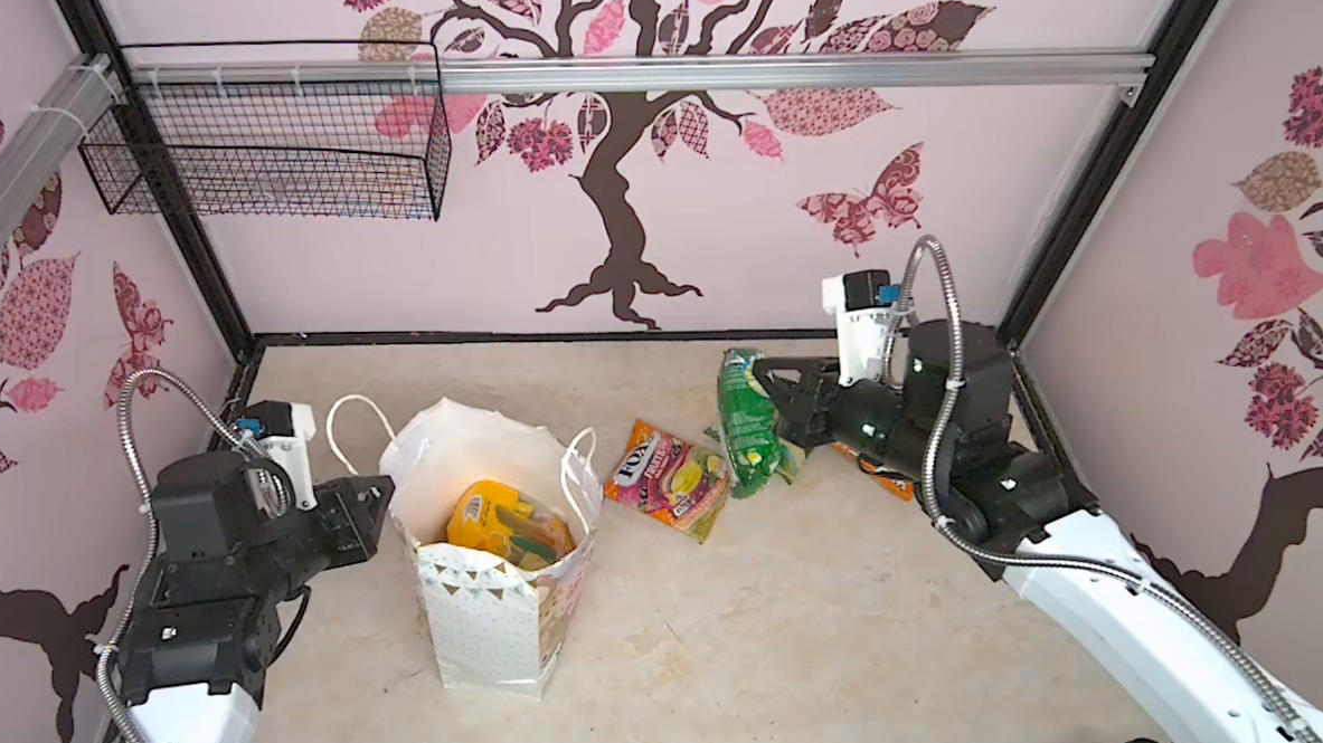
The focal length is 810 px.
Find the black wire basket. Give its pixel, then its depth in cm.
(360, 126), 96.8 cm
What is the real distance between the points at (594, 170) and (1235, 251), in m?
0.723
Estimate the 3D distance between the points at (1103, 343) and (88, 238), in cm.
124.7
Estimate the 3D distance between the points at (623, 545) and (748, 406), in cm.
33.3
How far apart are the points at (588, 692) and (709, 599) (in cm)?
18.0
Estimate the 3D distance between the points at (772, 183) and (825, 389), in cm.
53.3
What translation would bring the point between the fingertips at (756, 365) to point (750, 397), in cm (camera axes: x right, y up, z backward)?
-0.5, -2.9, 0.1
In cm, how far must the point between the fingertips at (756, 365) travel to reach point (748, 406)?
3.8
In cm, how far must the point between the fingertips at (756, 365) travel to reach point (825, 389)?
10.7
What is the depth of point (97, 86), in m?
0.859
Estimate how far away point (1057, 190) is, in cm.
111.6
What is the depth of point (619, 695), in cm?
89.1
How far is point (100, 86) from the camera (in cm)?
86.3
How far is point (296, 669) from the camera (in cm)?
90.8
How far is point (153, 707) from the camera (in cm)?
47.5
